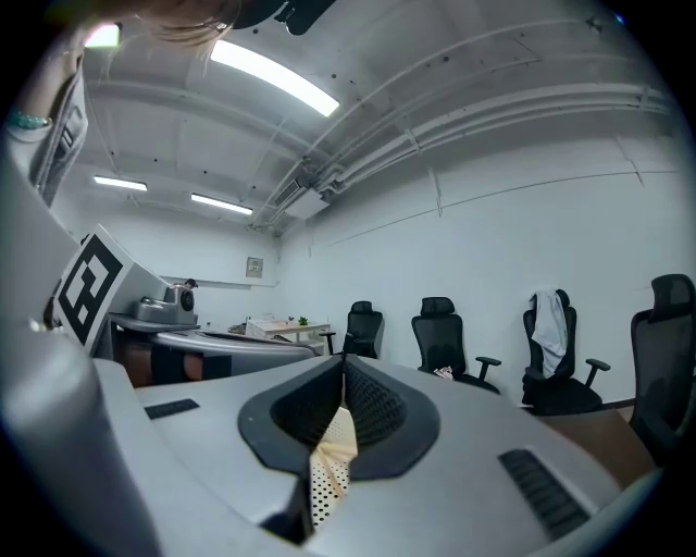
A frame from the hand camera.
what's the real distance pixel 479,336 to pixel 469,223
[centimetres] About 113 cm.
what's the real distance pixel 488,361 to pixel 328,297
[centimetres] About 241 cm.
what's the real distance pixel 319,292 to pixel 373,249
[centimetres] About 139 cm.
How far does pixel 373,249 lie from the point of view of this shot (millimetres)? I'd estimate 2311 mm.
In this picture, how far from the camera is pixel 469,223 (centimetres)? 143 cm or so.
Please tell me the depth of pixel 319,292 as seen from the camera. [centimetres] 310 cm, roughly.
